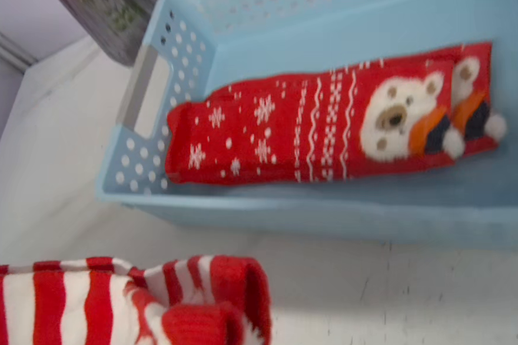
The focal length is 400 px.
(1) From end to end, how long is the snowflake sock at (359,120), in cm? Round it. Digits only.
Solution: 22
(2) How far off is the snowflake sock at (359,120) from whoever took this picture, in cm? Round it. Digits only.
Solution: 28
